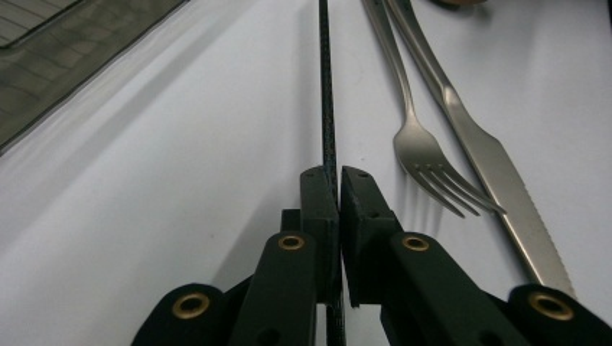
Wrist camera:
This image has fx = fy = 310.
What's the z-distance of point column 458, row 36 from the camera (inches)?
7.7 inches

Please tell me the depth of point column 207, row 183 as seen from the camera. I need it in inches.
5.0 inches

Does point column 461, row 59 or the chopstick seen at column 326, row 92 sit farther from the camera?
point column 461, row 59

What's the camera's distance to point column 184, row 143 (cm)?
13.5 centimeters

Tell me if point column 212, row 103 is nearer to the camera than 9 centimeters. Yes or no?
no

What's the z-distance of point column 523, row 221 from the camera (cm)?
13.1 centimeters

